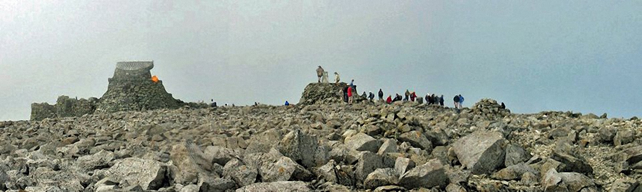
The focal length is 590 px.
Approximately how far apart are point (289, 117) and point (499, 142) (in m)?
8.60

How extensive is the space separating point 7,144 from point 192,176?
22.4ft

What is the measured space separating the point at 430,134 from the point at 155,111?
15927 mm

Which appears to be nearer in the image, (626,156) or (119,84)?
(626,156)

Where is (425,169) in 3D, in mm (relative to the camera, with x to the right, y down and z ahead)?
(1164, 816, 6648)

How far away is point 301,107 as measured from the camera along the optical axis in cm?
2314

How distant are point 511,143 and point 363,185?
10.6ft

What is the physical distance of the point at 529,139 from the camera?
1051 centimetres

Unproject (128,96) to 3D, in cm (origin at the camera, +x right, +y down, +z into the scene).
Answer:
(-974, 2, 3011)

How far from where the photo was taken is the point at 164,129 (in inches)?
480

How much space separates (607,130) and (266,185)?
6.89 m

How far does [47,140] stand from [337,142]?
650 centimetres

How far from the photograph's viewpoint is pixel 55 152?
912cm

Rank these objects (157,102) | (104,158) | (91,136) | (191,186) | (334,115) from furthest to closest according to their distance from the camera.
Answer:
1. (157,102)
2. (334,115)
3. (91,136)
4. (104,158)
5. (191,186)

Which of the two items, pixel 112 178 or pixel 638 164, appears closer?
pixel 112 178

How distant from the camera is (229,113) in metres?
20.5

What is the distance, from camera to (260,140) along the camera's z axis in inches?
347

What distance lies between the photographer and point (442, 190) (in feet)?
22.0

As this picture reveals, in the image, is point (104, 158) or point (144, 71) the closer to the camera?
point (104, 158)

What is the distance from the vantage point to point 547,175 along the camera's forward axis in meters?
7.32

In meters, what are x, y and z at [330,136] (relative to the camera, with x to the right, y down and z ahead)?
(0.15, 0.68, 9.83)

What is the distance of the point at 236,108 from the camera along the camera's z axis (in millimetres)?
23562

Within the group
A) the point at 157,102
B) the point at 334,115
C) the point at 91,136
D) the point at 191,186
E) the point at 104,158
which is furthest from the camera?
the point at 157,102
